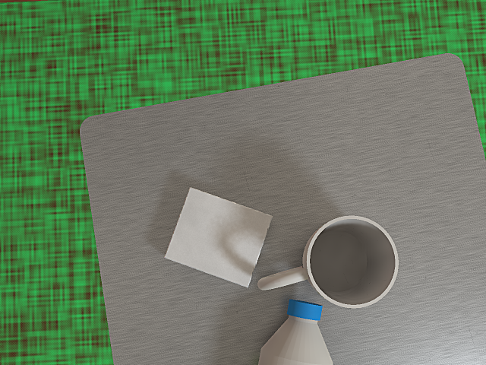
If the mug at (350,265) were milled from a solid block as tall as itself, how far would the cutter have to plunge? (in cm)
9.1 centimeters
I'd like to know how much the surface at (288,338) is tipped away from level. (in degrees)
45°
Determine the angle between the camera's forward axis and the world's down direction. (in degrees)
7°
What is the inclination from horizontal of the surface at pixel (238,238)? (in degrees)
0°
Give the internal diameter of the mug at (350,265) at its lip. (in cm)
6.8 centimeters
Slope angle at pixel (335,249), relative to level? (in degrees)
0°
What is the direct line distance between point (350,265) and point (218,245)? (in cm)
12.7 centimeters
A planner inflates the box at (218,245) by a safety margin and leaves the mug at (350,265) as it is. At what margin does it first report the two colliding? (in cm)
1.4 centimeters
